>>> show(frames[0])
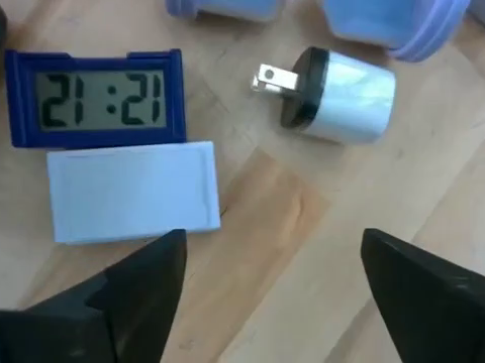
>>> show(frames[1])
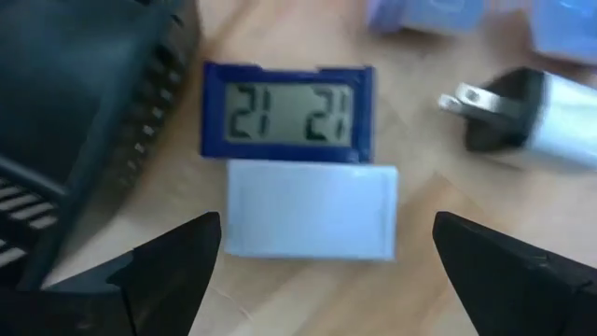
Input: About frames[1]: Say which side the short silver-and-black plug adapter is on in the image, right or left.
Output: right
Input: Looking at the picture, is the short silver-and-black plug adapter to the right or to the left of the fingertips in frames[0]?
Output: right
